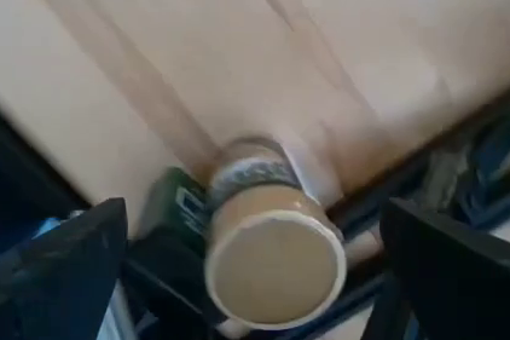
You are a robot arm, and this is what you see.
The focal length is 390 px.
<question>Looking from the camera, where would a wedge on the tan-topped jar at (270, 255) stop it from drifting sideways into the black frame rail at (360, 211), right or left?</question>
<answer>Right</answer>
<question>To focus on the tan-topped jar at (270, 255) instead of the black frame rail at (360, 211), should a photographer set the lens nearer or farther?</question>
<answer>Nearer</answer>
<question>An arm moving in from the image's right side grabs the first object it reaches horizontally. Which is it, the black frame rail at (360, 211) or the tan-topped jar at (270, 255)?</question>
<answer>The black frame rail</answer>
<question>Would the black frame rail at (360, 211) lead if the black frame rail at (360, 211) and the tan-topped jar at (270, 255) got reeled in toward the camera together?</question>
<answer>No</answer>
